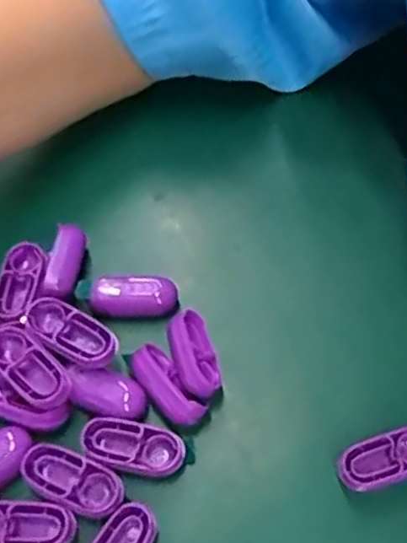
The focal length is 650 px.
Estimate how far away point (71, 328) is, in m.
0.222
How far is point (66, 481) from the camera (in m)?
0.208
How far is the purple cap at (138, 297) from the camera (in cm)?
24.7
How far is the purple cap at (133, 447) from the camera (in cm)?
21.8
